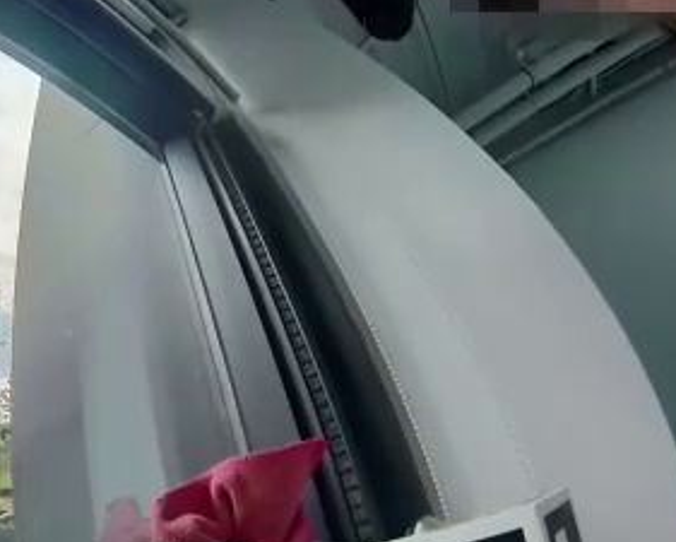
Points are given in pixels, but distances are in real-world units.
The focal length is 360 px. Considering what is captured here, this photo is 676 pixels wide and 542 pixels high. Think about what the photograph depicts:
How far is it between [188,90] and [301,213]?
0.284 meters

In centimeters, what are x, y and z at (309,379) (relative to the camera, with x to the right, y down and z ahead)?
(-2.3, 9.8, 33.3)

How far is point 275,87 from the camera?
0.649 meters

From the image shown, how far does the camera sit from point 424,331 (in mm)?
394

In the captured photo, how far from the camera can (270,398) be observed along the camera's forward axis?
1.052 ft

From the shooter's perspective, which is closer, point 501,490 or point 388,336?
point 501,490

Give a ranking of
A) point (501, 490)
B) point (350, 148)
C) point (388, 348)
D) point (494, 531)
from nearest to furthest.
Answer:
1. point (494, 531)
2. point (501, 490)
3. point (388, 348)
4. point (350, 148)

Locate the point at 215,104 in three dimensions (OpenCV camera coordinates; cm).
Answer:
(-18.4, -28.9, 59.6)

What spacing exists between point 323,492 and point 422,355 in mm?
170

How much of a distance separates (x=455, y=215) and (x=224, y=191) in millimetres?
276

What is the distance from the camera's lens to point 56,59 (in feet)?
1.290

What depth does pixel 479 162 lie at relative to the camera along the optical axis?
0.453 metres

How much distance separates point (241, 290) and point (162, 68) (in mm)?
384

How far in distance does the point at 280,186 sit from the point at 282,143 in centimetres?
10.2

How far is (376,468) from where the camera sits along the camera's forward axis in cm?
31.0

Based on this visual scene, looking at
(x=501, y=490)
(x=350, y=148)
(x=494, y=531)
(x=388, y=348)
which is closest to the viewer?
(x=494, y=531)

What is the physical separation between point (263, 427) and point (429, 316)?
0.203 m

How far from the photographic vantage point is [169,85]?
51.9 centimetres

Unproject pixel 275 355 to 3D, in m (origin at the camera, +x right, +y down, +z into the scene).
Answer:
(-0.057, 0.080, 0.347)

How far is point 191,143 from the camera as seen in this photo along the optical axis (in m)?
0.544

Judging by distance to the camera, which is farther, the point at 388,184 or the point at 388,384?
the point at 388,184

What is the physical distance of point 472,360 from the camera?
0.368 m

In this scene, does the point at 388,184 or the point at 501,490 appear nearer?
the point at 501,490
